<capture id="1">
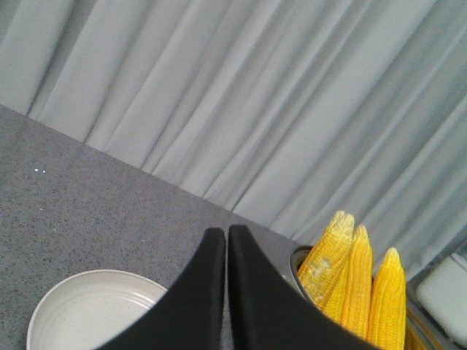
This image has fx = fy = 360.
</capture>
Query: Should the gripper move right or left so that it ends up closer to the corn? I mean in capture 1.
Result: Right.
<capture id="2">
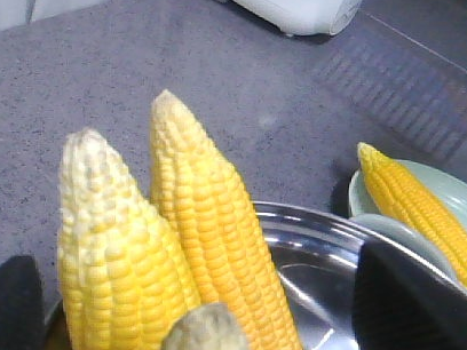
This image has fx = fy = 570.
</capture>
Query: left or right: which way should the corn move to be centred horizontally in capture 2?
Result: Right.
